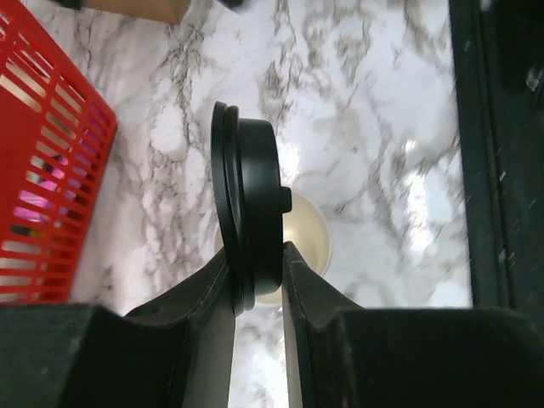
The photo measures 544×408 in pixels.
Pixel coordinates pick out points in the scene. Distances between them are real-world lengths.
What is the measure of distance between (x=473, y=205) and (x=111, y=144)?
1.375ft

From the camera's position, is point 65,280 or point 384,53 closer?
point 65,280

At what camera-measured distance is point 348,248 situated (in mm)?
339

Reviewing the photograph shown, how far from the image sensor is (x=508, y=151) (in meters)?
0.338

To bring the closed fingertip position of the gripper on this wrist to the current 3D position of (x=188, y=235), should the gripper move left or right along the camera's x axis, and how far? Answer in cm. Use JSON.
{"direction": "left", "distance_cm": 8.9}

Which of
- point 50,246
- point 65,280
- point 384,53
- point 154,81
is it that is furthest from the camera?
point 154,81

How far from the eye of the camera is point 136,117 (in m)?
0.424

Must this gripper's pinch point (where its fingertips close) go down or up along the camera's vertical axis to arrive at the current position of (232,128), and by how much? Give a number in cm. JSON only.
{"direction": "up", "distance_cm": 4.7}

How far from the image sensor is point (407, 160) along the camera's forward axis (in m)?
0.352

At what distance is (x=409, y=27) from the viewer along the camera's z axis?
393 millimetres

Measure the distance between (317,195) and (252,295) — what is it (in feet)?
0.808

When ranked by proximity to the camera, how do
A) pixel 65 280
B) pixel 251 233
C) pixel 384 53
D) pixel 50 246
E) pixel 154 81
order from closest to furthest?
1. pixel 251 233
2. pixel 50 246
3. pixel 65 280
4. pixel 384 53
5. pixel 154 81

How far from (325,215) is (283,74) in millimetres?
184

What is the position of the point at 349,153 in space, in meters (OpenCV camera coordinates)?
(0.083, -0.060, 0.365)

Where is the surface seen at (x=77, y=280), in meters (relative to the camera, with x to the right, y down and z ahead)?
(-0.226, 0.084, 0.379)

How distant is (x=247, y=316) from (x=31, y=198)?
232 millimetres

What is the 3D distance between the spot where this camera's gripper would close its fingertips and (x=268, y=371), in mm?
222

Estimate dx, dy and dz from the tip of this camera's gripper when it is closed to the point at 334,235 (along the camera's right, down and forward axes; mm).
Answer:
(68, 10, 195)

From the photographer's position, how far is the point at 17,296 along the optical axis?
0.298 metres

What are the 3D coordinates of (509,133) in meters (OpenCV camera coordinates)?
(0.245, -0.078, 0.342)

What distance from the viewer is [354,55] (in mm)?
395

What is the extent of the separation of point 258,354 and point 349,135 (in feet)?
0.820

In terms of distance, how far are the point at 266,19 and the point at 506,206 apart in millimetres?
358

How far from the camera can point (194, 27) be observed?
44.6 centimetres

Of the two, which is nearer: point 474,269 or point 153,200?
point 474,269

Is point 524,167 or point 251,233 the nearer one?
point 251,233

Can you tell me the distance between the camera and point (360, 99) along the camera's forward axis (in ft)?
1.243
